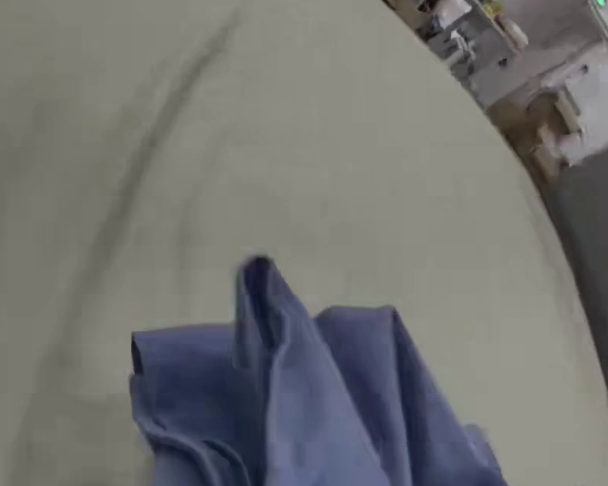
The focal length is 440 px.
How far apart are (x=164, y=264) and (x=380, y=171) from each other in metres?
0.252

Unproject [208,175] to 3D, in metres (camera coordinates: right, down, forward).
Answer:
(-0.051, -0.038, 0.235)

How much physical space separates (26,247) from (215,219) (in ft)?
0.314

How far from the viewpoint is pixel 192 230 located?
207 mm

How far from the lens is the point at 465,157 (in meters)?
0.667

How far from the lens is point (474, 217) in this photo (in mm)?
527

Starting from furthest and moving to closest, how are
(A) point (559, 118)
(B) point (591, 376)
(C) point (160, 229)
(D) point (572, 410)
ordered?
1. (A) point (559, 118)
2. (B) point (591, 376)
3. (D) point (572, 410)
4. (C) point (160, 229)

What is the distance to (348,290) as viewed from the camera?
0.863 feet

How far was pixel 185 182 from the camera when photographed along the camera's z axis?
221 mm

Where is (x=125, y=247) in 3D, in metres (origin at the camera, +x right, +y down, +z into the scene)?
(-0.075, -0.001, 0.176)

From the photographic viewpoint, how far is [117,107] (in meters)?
0.217

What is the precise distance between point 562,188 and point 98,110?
4.614 ft

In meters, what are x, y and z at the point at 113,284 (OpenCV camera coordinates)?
(-0.075, 0.014, 0.163)

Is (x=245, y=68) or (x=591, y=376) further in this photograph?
(x=591, y=376)

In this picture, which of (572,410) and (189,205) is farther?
(572,410)

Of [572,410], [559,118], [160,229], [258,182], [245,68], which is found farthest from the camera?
[559,118]

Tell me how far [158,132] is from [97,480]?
0.174 meters

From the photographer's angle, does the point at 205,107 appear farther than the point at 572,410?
No

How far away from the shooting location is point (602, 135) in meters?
5.853

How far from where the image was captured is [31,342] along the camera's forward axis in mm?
130

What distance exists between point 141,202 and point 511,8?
663.0 centimetres

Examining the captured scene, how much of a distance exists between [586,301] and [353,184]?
94.1 centimetres

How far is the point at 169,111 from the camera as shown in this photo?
24.3 cm
